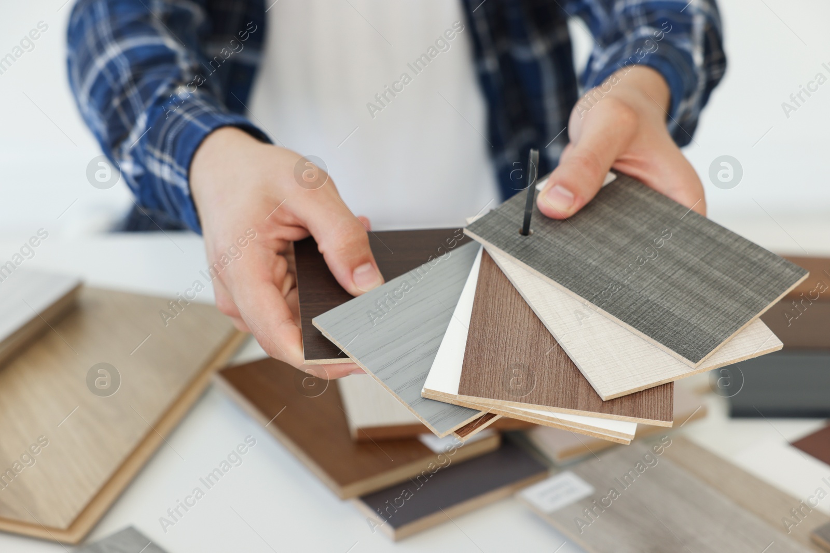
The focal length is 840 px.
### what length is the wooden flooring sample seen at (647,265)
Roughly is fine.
My estimate is 6in.

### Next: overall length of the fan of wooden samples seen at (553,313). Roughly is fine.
I'd guess 8in.

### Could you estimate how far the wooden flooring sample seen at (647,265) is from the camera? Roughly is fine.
Depth: 15in.

